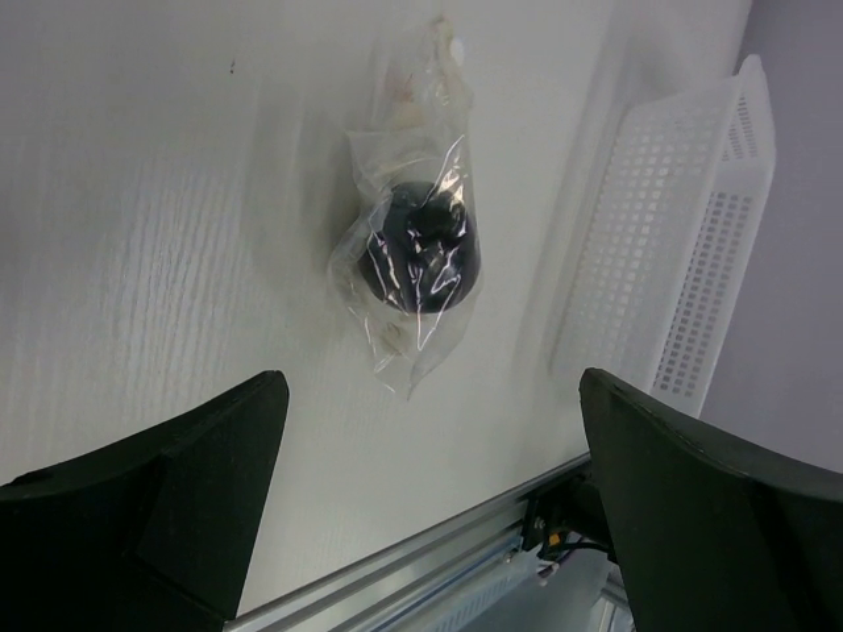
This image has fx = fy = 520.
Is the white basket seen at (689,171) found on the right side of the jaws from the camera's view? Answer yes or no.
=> Yes
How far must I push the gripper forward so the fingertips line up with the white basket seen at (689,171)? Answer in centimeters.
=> 27.9 centimeters
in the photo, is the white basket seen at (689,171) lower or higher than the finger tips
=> Higher
